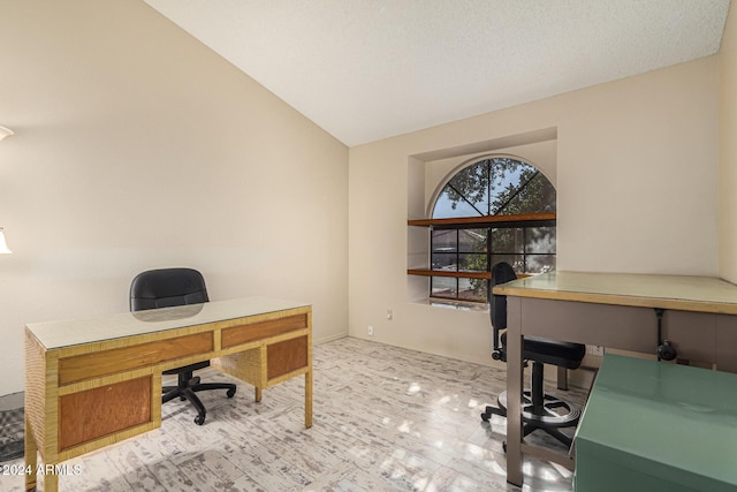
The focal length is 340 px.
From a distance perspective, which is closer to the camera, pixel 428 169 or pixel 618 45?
pixel 618 45

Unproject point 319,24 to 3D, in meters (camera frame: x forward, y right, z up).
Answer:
(2.59, -0.38, 1.70)

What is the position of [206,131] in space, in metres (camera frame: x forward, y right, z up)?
(3.07, -1.47, 1.04)

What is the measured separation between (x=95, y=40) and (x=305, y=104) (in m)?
1.79

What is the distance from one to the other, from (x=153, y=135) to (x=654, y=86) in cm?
382

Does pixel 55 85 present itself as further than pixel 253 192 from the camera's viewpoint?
No

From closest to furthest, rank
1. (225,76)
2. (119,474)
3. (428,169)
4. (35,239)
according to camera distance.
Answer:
1. (119,474)
2. (35,239)
3. (225,76)
4. (428,169)

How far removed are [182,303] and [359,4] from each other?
2494mm

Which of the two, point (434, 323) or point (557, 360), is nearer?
point (557, 360)

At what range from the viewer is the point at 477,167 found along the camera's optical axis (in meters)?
3.70

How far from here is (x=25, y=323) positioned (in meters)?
2.20

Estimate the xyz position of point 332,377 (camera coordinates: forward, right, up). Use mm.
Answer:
(3010, -323, -1170)

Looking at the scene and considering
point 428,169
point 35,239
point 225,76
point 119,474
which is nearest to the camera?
point 119,474

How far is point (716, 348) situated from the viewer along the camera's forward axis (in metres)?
1.20

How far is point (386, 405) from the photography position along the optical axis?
2.48 meters

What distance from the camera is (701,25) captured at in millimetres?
2049

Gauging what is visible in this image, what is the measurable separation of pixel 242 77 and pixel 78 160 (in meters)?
1.63

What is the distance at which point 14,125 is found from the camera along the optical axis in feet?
7.07

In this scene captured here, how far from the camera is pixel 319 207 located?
13.3ft

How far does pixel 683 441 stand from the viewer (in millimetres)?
745

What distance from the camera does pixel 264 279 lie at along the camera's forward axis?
3512 mm

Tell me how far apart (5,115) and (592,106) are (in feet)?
13.4

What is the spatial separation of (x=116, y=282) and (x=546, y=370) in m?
3.53
